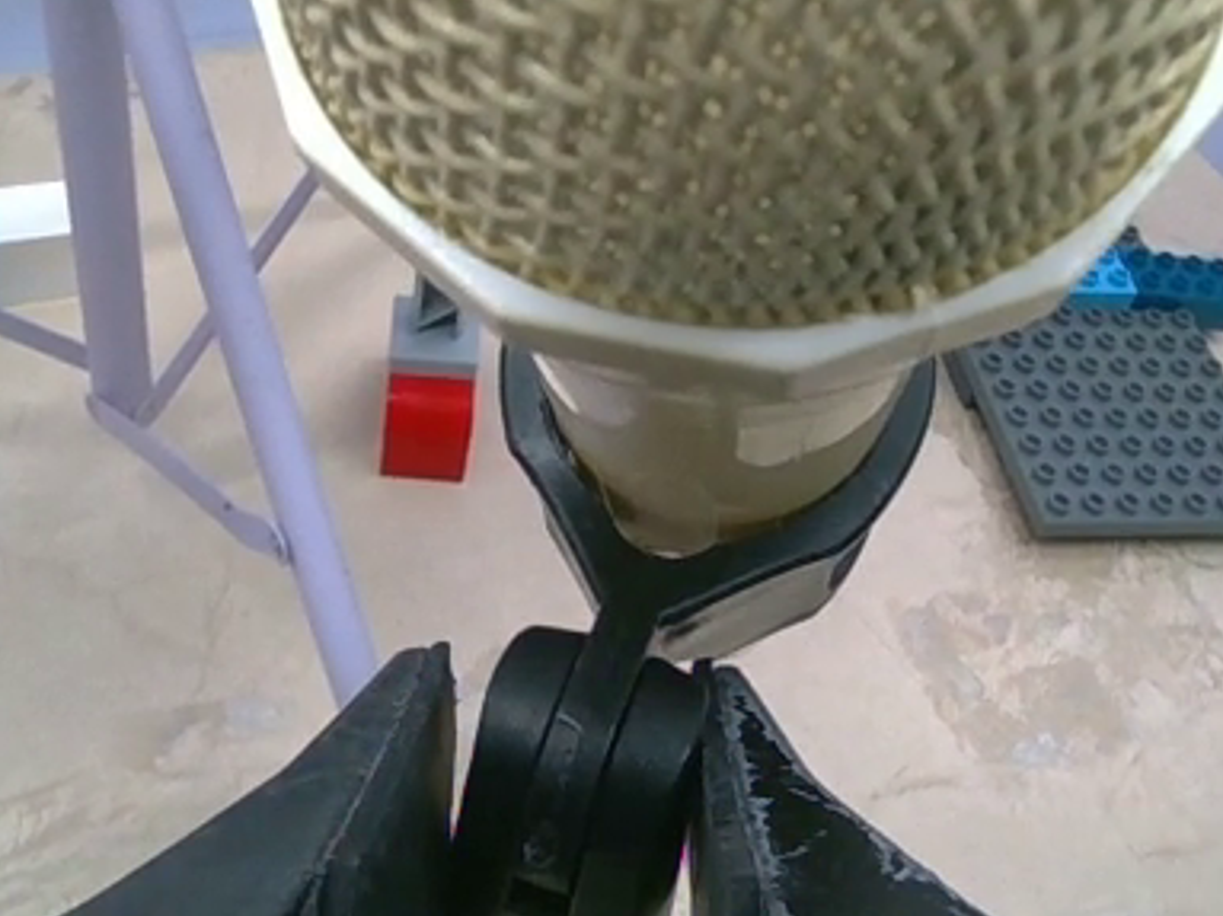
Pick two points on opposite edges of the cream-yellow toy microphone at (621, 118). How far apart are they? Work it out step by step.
Real size ≈ 5.3 cm
Endpoints: (288, 118), (1211, 118)
Size in the image = 1211 - 288 = 923 px
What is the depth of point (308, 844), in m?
0.09
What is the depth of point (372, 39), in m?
0.07
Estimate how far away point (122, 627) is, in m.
0.45
